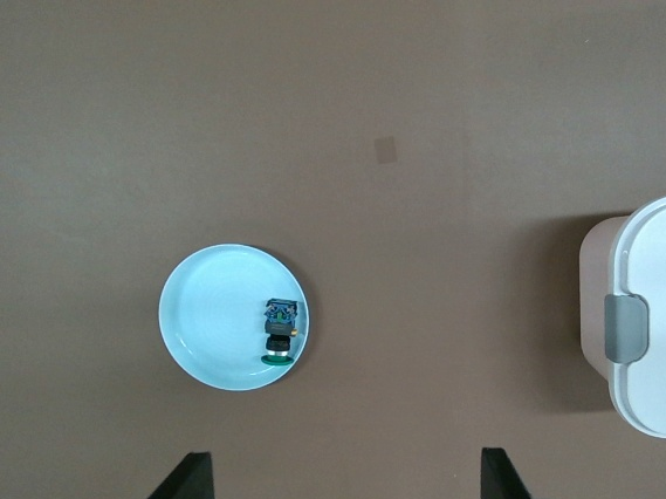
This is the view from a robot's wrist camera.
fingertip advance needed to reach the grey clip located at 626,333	24.4cm.
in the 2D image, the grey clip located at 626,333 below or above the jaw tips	Above.
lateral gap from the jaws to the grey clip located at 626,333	Right: 23.4cm.
